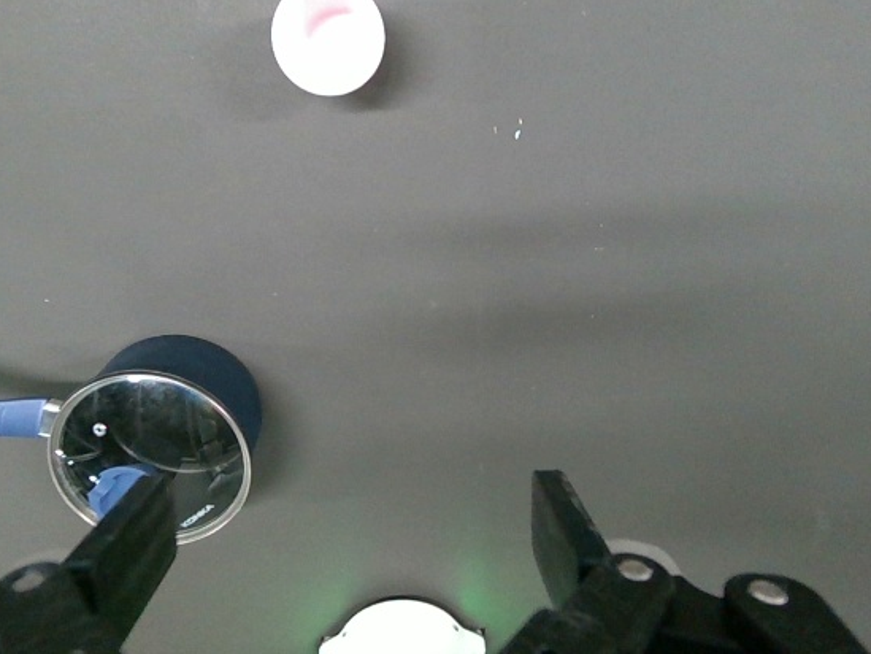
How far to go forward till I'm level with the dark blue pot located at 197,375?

0.350 m more.

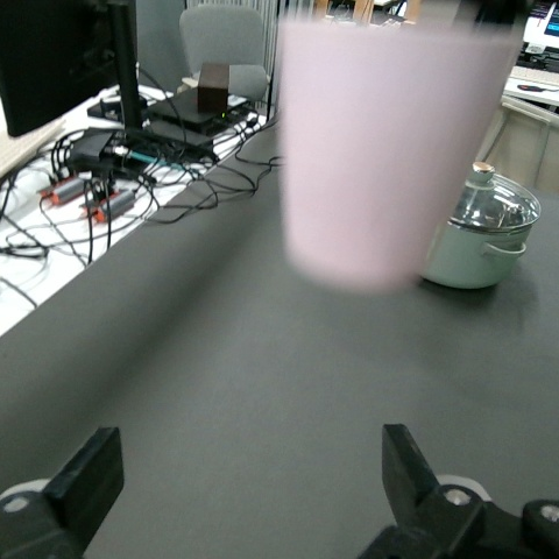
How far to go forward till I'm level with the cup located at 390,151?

0.084 m more.

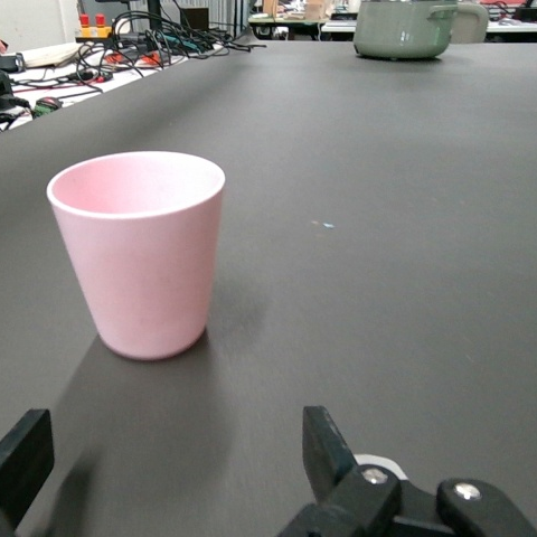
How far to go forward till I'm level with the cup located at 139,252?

0.009 m more.

